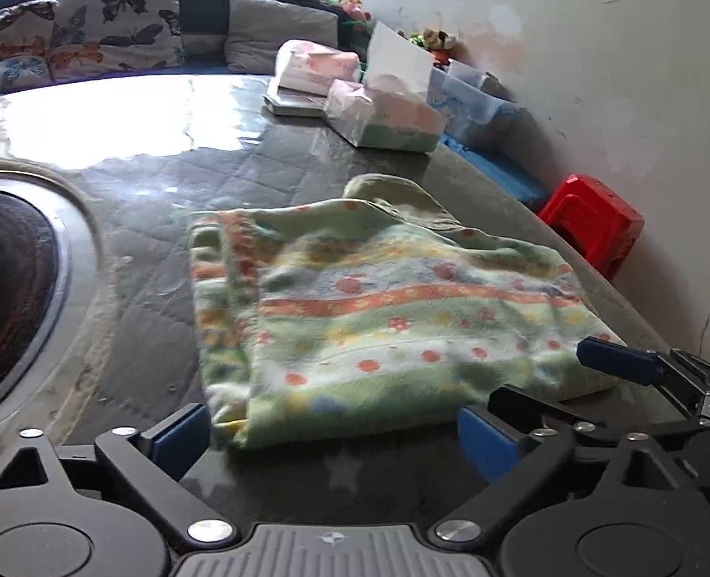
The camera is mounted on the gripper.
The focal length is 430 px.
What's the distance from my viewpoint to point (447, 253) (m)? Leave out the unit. 0.288
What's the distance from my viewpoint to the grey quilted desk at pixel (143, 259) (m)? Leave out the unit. 0.226
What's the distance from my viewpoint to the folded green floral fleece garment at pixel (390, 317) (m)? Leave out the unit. 0.229
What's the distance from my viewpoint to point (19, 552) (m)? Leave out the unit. 0.041
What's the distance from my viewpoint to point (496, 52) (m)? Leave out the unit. 1.662
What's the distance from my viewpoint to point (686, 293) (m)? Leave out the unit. 1.245
